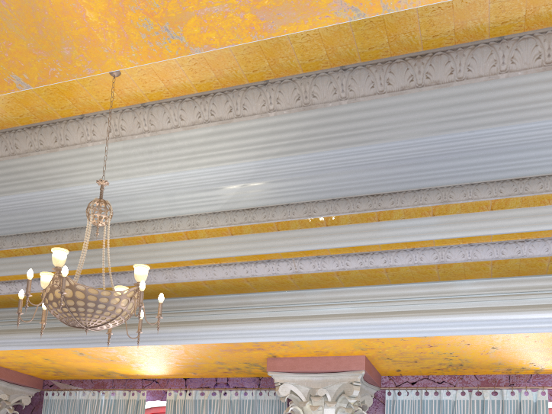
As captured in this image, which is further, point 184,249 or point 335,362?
point 335,362

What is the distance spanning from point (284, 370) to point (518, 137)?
314cm

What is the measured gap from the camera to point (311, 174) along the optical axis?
5.70m

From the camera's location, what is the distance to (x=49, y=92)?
5.69 m

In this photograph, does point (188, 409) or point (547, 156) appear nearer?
point (547, 156)

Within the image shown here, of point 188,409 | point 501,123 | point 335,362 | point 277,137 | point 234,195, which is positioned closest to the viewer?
point 501,123

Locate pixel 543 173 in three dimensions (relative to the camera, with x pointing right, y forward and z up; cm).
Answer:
(201, 526, 22)

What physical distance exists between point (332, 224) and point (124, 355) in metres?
2.94

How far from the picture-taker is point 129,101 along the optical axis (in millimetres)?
5761

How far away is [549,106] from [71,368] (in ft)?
19.7

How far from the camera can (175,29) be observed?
7.67ft

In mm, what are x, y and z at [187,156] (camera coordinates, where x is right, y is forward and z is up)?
(-754, 5745, 410)

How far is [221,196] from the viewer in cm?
598

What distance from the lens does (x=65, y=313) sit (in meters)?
4.41

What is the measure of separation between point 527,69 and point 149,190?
317 centimetres

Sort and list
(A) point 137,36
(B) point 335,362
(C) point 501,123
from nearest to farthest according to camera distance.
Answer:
(A) point 137,36, (C) point 501,123, (B) point 335,362

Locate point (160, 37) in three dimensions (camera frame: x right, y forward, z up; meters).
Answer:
(-0.39, 2.37, 0.55)

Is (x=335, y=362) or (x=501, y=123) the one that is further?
(x=335, y=362)

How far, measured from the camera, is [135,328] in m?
6.60

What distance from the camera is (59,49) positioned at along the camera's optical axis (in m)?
2.44

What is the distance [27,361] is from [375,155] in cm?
491

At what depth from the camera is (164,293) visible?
6.77 metres

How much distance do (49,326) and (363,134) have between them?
4064mm
